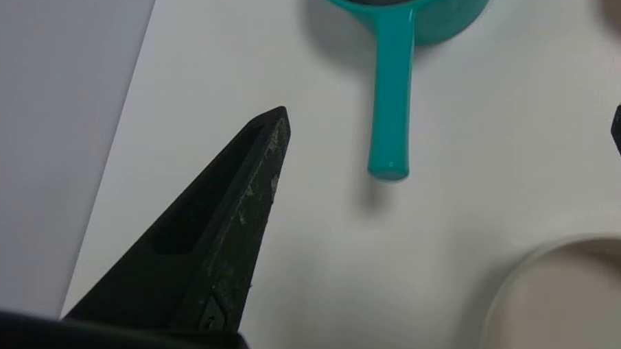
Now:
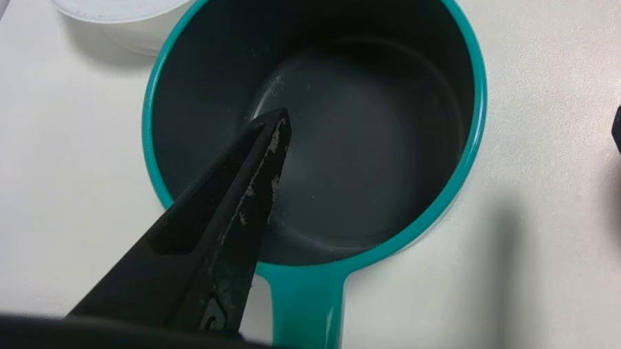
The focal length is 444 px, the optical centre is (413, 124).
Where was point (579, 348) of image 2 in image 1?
[567, 91]
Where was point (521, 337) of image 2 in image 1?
[529, 87]
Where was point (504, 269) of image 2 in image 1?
[519, 46]
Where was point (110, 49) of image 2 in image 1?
out of view
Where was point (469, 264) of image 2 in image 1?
[496, 44]
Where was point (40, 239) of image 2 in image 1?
[222, 48]
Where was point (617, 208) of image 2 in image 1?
[600, 2]
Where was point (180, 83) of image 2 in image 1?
out of view
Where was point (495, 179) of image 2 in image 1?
out of view
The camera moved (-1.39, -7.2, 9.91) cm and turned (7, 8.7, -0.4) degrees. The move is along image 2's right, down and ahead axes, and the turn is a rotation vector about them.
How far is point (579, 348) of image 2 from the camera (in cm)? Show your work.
Same point in image 1: (567, 91)
Lens distortion: small
Without the rotation = (567, 91) rotated by (-7, -8.7, 0.4) degrees = (495, 146)
Parallax in y = 146 - 348 = -202 px
Pixels from centre = 146 - 124 = 22 px
Depth = (focal length · move down - pixels from centre · move ahead) / parallax = (444 · (-7.2) - 22 · 9.91) / (-202) = (-3196.8 - 218.02) / (-202) = -3414.82 / (-202) = 16.9 cm
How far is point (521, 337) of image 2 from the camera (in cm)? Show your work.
Same point in image 1: (529, 87)
Lens distortion: small
Without the rotation = (529, 87) rotated by (-7, -8.7, 0.4) degrees = (459, 142)
Parallax in y = 142 - 337 = -195 px
Pixels from centre = 142 - 124 = 18 px
Depth = (focal length · move down - pixels from centre · move ahead) / parallax = (444 · (-7.2) - 18 · 9.91) / (-195) = (-3196.8 - 178.38) / (-195) = -3375.18 / (-195) = 17.3 cm
